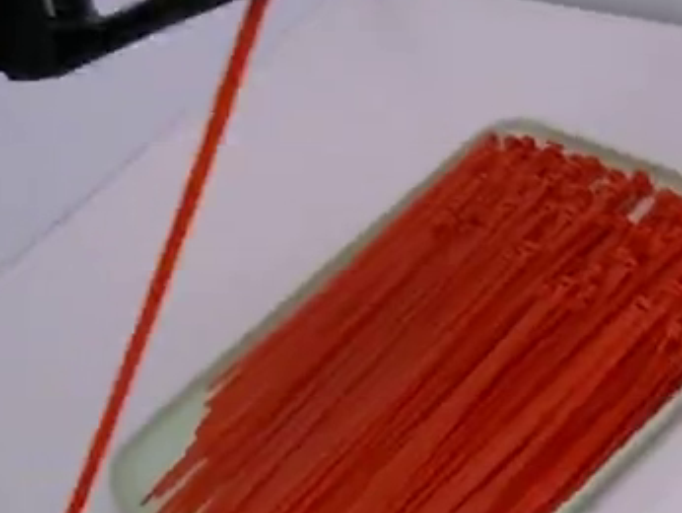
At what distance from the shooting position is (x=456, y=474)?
36.8 centimetres

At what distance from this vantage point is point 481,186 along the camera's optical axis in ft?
1.713

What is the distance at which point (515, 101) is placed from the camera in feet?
1.933

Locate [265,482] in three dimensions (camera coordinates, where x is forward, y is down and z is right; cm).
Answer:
(43.6, 12.9, -4.3)

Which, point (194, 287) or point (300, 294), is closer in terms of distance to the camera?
point (300, 294)

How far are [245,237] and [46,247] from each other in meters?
0.289

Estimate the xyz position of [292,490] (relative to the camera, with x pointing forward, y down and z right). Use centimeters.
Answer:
(41.8, 12.9, -2.7)

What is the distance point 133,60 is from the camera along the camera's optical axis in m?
0.836

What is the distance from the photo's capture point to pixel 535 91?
58.7 centimetres

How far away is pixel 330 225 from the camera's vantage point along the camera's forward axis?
1.940 ft

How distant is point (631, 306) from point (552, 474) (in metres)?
0.098

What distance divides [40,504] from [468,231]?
34.5cm

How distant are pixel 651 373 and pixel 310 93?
50.1cm

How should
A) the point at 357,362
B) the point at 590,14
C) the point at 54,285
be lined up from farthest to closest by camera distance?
the point at 54,285 > the point at 590,14 > the point at 357,362

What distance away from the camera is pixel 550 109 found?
1.841 ft

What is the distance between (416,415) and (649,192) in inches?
7.40

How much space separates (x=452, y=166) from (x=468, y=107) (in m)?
0.079

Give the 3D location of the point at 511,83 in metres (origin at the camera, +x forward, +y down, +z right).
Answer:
(0.610, -0.133, 0.133)

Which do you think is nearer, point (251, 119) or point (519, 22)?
point (519, 22)

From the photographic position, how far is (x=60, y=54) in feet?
0.750

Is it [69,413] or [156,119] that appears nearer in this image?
[69,413]

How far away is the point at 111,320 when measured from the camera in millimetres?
654

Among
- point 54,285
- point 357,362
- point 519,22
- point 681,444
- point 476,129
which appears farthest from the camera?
point 54,285
